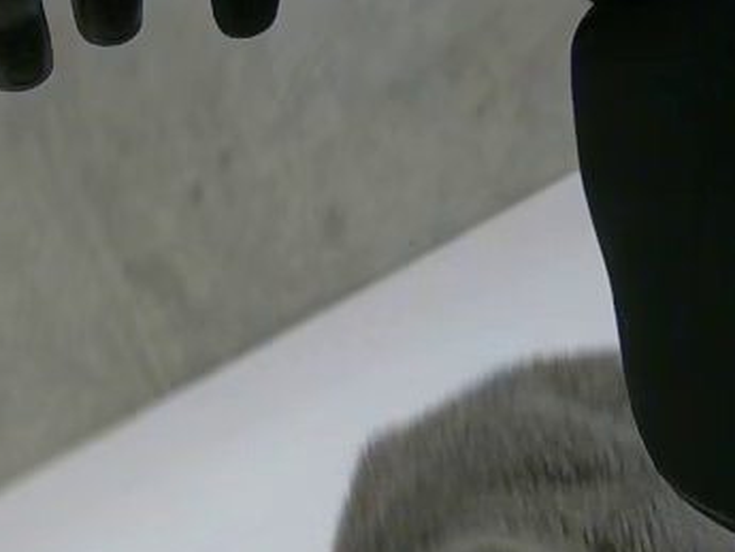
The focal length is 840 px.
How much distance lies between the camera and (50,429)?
672 mm

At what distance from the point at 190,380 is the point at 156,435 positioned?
0.314ft

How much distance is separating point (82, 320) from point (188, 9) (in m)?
0.279

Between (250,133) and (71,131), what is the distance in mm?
158

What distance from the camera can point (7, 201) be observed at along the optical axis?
648 mm

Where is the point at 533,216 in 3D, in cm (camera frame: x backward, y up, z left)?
(-83.8, 5.6, -15.8)

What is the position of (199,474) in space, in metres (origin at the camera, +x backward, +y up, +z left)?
(-0.552, -0.135, 0.115)

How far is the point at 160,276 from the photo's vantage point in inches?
28.18

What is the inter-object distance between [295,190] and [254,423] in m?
0.256

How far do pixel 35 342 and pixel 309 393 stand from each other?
0.783ft

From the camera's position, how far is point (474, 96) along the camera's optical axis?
873 mm

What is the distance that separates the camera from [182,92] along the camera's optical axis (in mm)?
717

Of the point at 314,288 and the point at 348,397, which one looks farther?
the point at 314,288

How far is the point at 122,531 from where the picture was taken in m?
0.513

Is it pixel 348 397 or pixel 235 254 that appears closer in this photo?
pixel 348 397

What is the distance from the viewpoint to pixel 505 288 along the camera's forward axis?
2.246ft

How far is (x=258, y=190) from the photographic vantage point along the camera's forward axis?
29.88 inches

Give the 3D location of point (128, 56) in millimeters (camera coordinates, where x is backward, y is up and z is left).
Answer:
(-691, 181, 199)

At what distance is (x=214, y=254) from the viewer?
0.740m

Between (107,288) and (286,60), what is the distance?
26.0cm
